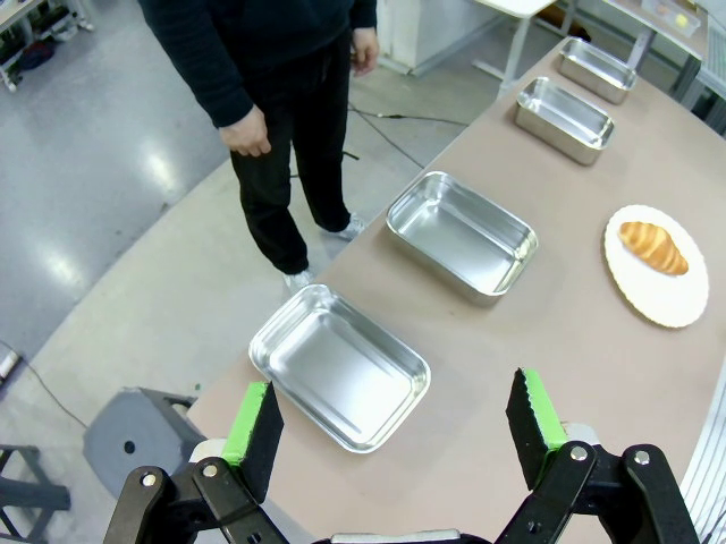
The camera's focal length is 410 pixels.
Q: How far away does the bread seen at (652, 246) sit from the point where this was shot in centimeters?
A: 52.7 centimetres.
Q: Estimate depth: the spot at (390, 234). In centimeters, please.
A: 52.2 centimetres.
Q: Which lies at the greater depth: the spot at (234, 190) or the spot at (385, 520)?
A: The spot at (234, 190).
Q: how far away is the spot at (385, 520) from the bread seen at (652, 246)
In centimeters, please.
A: 54.5 centimetres.
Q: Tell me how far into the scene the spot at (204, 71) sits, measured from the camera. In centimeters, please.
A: 55.5 centimetres.
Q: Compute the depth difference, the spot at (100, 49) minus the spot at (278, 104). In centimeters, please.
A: 171.8 centimetres.
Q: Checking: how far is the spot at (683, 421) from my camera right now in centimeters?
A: 44.0 centimetres.
